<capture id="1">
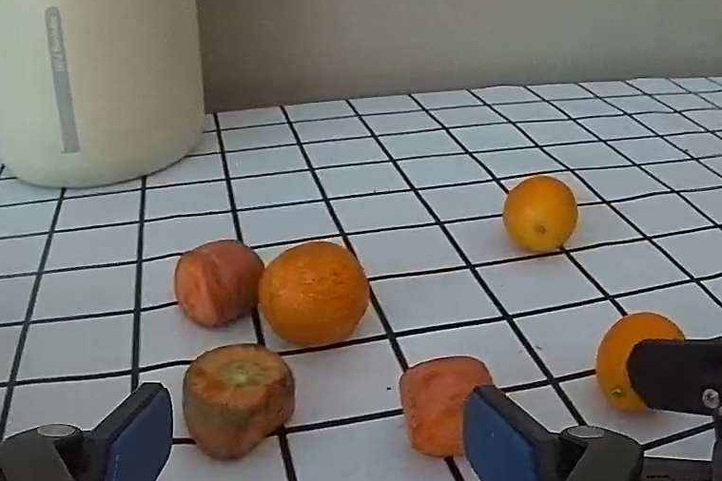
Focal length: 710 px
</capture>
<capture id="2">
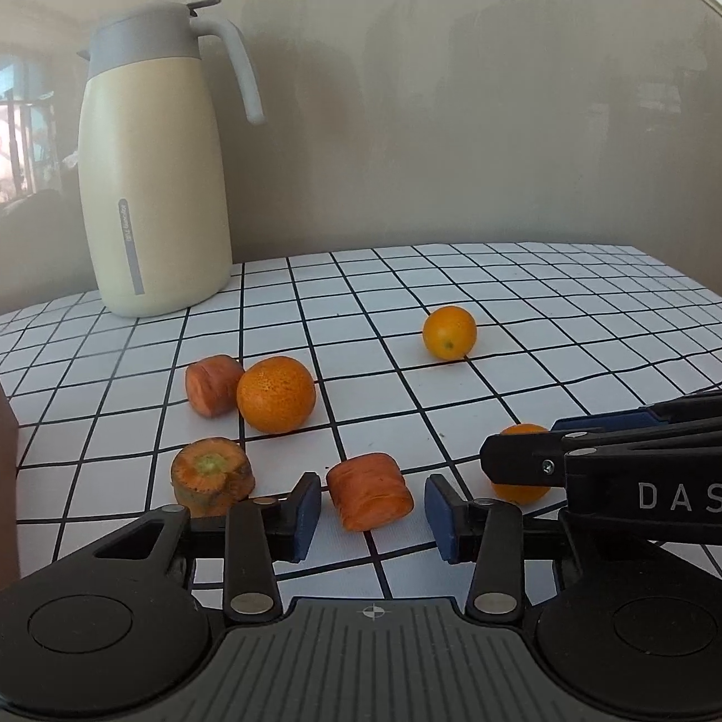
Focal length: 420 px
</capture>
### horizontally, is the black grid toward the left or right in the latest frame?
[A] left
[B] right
B

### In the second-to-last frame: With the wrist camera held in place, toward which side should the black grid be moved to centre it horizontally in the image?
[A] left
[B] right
B

